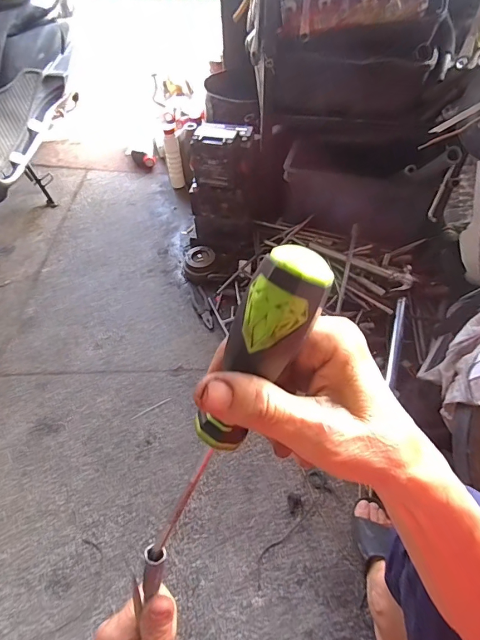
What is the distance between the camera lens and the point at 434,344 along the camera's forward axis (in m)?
0.974

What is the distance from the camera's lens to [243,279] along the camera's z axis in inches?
44.33

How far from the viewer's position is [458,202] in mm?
1100

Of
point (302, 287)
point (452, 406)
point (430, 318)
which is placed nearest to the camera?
point (302, 287)

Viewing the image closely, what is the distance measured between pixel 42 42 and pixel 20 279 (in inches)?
35.95

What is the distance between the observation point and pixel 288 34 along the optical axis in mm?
869

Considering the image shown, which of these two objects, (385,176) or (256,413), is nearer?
(256,413)

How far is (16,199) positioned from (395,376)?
1.435 m

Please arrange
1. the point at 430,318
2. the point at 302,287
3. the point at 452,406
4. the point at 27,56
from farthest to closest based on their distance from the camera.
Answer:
the point at 27,56 → the point at 430,318 → the point at 452,406 → the point at 302,287

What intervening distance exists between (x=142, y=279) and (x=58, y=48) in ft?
3.390

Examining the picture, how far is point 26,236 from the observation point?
1324 mm

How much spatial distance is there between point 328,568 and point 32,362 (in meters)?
0.818

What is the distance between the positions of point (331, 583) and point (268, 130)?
1046mm

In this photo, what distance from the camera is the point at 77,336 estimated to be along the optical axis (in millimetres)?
1049

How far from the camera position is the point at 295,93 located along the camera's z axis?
965mm

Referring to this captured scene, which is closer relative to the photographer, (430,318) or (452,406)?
(452,406)

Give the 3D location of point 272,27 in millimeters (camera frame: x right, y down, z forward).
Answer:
(73, -660, 869)

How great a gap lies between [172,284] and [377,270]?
580mm

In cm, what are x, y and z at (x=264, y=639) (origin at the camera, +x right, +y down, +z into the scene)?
(4.1, 53.7, 67.7)

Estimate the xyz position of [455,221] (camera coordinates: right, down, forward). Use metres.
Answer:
(0.592, -0.272, 1.090)

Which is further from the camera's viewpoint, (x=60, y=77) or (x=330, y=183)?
(x=60, y=77)

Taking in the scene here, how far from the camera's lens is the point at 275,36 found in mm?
880

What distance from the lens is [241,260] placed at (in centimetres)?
116.2
